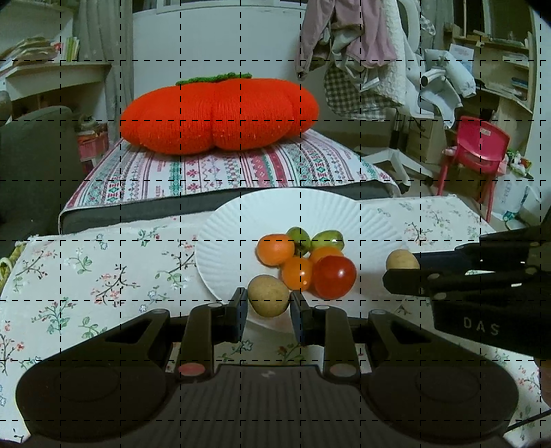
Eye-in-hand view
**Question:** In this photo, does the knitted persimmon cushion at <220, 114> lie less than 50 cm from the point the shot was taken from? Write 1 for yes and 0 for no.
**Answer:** 1

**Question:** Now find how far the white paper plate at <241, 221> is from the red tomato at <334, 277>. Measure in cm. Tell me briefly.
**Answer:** roughly 12.7 cm

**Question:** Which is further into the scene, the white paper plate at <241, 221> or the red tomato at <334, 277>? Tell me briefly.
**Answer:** The white paper plate is farther.

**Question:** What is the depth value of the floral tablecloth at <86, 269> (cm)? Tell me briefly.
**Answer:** The depth is 23.5 cm.

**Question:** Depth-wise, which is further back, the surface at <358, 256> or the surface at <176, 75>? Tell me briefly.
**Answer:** the surface at <176, 75>

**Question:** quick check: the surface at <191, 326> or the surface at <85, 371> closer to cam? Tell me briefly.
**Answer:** That's the surface at <85, 371>.

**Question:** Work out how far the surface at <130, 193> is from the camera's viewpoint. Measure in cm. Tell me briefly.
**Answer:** About 31.4 cm.

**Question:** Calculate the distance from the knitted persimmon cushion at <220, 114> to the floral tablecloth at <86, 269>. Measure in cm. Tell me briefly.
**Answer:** Best guess: 26.2 cm.

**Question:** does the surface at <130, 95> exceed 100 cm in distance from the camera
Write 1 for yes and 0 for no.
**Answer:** 1

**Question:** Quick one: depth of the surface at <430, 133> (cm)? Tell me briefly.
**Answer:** Roughly 154.8 cm from the viewpoint.

